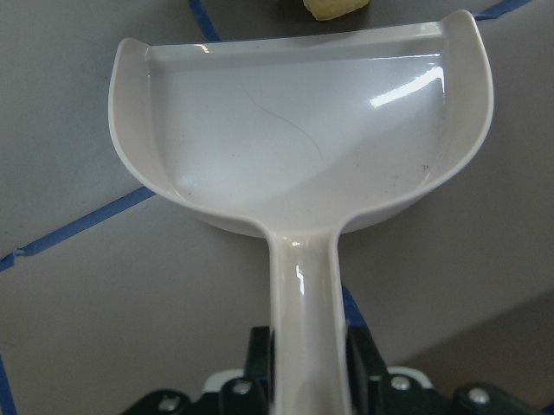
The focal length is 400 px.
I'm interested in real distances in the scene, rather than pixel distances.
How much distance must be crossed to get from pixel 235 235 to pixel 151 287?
6.7 centimetres

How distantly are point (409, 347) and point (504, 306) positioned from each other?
6.2 cm

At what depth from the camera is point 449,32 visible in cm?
25.7

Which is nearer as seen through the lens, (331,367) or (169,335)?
(331,367)

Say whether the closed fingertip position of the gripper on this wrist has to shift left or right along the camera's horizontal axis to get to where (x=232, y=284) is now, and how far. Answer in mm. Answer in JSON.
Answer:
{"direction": "left", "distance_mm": 43}

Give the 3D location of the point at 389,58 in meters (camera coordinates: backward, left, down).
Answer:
(-0.265, -0.073, -0.098)

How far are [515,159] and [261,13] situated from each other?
0.21 metres

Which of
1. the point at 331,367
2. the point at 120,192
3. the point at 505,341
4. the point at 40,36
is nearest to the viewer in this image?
the point at 331,367

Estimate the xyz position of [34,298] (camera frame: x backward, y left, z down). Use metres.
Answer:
(-0.285, 0.174, 0.065)

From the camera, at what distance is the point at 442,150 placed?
246 millimetres

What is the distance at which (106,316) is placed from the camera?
275 millimetres

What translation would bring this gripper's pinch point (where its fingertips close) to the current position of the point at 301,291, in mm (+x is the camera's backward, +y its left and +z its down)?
(-3, 3, -24)

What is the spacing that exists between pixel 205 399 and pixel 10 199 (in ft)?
0.89

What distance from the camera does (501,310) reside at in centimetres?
24.2

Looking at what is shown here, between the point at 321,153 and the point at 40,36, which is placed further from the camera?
the point at 40,36

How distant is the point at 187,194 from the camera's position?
258 mm

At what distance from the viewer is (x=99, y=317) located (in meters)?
0.28

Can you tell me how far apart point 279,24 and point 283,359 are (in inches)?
9.84

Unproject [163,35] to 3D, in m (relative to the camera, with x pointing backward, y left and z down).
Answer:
(-0.317, 0.091, -0.135)

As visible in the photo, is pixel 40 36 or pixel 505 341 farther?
pixel 40 36

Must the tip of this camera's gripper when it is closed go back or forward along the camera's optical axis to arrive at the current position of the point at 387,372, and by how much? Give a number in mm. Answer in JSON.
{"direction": "back", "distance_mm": 39}

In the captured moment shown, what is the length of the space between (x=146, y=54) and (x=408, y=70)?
7.05 inches

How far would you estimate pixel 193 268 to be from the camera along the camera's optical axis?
0.27 m

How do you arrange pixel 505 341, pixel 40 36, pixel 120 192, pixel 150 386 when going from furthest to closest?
pixel 40 36 → pixel 120 192 → pixel 150 386 → pixel 505 341

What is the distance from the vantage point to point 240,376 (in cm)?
12.0

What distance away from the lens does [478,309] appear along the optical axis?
24.4 cm

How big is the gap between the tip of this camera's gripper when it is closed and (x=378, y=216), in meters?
0.08
